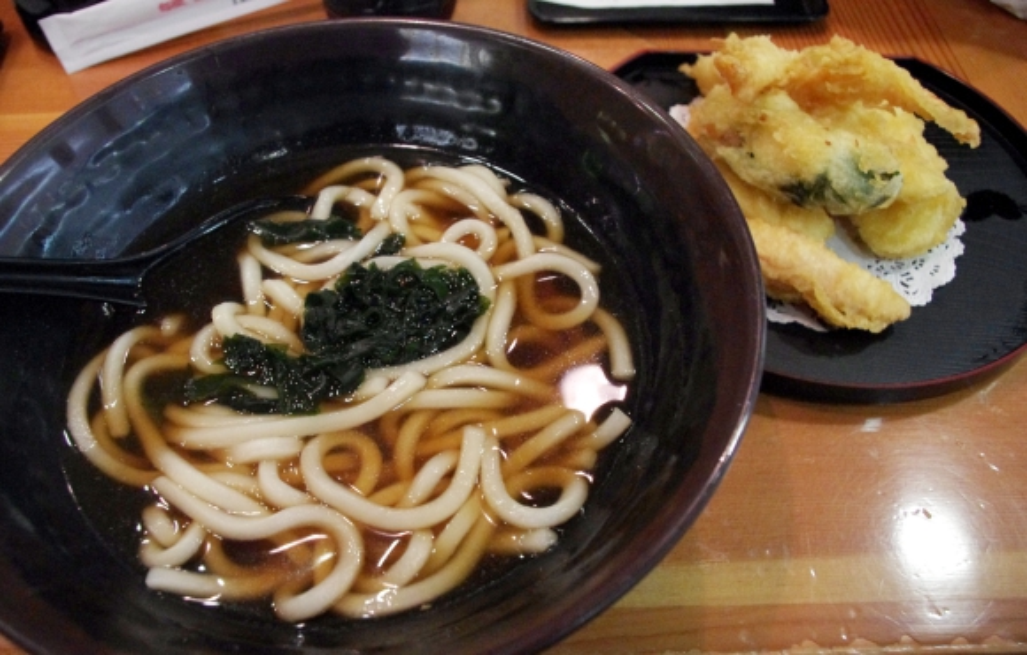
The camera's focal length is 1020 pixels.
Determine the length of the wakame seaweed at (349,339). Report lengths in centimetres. 9.4 centimetres.
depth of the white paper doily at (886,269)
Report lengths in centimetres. 34.2 centimetres.
